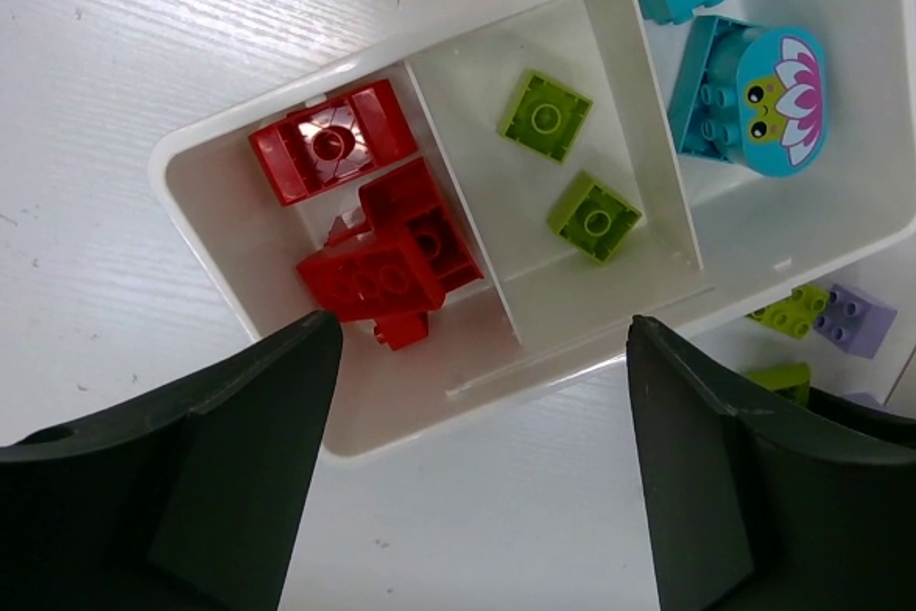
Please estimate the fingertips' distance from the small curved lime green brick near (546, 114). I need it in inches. 6.0 inches.
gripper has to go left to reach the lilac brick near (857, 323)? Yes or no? No.
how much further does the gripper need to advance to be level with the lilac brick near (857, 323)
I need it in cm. 10.8 centimetres.
